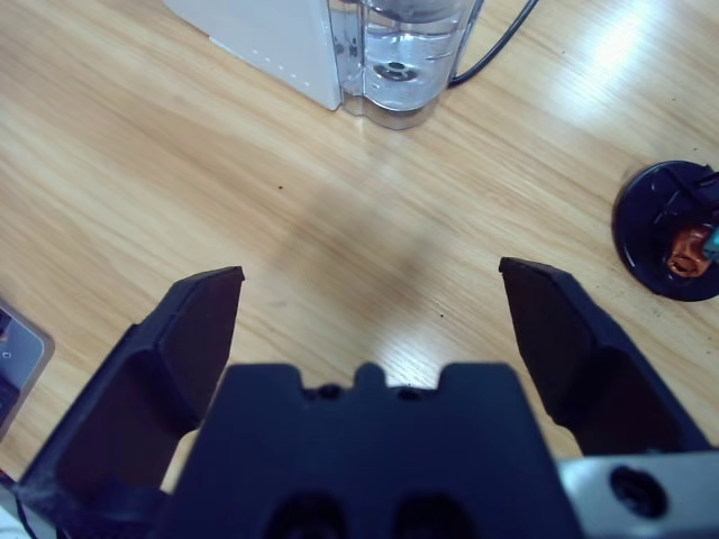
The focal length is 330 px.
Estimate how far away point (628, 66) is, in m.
0.27
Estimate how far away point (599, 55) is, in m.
0.27
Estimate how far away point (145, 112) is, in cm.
27.0
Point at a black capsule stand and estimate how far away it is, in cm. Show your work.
Position in the image: (669, 230)
Opposite edges: (665, 162), (665, 295)
Size in pixels = 295 - 162 = 133 px
Actual size ~ 10.5 cm
Distance = focal length * actual size / size in pixels = 330 * 10.5 / 133 = 26.1 cm
